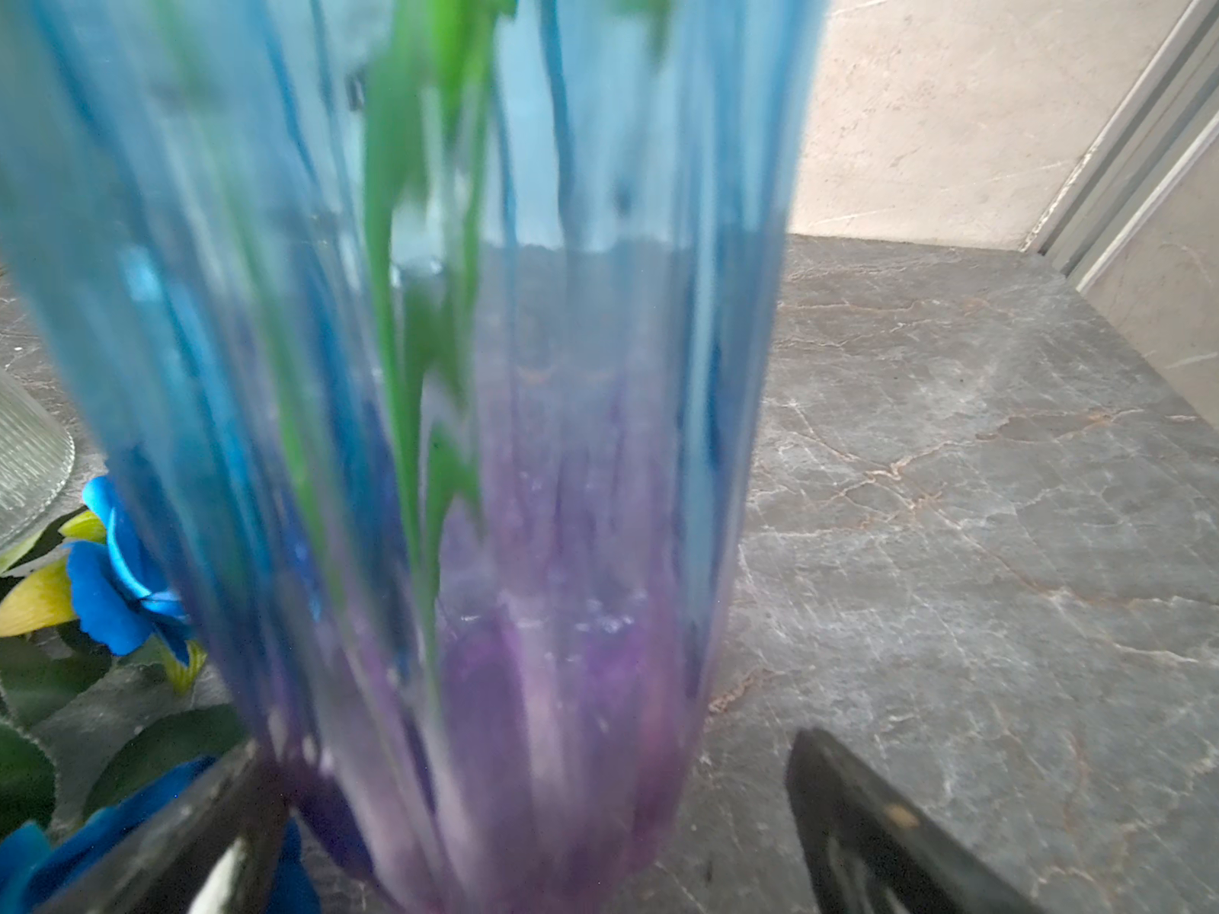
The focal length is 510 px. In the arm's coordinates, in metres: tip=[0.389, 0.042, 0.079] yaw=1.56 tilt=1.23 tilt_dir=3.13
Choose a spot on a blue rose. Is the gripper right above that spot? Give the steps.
Blue rose: at (23, 874)
Where the gripper would land: (545, 830)
Error right in the image ≈ -0.096 m
Error up in the image ≈ -0.017 m
Image right, in the arm's axes = (cos(yaw), sin(yaw)) = (cos(1.56), sin(1.56)) = (0.011, 1.000)
Image up, in the arm's axes = (-sin(yaw), cos(yaw)) = (-1.000, 0.011)
Move = error right * image right + error up * image up = -0.096 * (0.011, 1.000) + (-0.017) * (-1.000, 0.011) = (0.016, -0.096) m
Target = tip + move = (0.389, 0.042) + (0.016, -0.096) = (0.405, -0.054) m
Length of the move = sqrt(0.016^2 + (-0.096)^2) = 0.097 m
Lined up (within 0.02 m)? 0.097 >= 0.02, so no
